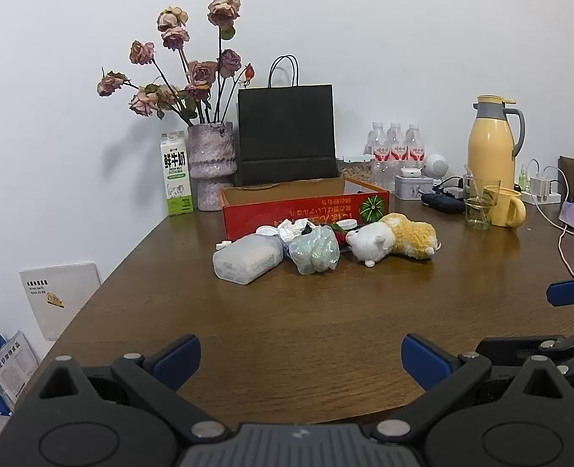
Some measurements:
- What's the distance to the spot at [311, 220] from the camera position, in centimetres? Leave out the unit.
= 56.1
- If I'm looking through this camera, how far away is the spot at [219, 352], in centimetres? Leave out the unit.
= 28.2
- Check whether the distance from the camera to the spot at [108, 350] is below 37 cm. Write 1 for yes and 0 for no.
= 1
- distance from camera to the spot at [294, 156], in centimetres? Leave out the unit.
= 82.6
